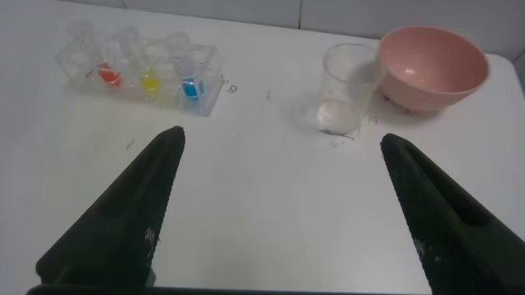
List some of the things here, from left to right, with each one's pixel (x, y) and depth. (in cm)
- clear test tube rack: [83, 75], 50.0 cm
- clear plastic test tube: [134, 56], 45.4 cm
- clear plastic test tube: [177, 56], 34.8 cm
- clear glass beaker: [347, 87], 32.4 cm
- pink bowl: [429, 69], 43.6 cm

